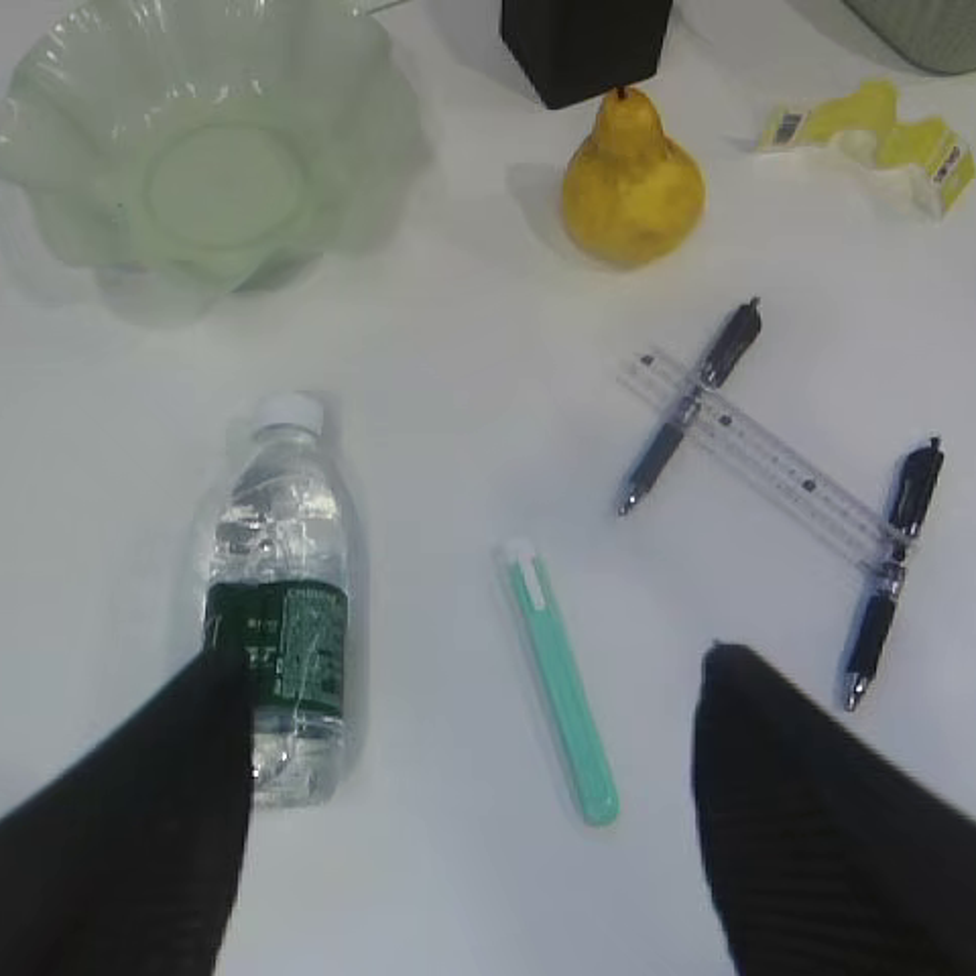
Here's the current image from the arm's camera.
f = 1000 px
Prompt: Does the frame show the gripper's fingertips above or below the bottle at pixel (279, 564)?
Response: below

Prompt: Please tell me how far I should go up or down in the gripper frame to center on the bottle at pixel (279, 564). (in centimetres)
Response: down: 11.8 centimetres

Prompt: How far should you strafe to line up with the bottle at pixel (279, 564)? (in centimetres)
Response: left: 7.7 centimetres

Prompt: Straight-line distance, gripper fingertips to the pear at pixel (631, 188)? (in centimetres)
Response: about 42.1 centimetres

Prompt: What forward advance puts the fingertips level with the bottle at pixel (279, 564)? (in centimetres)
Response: about 26.7 centimetres

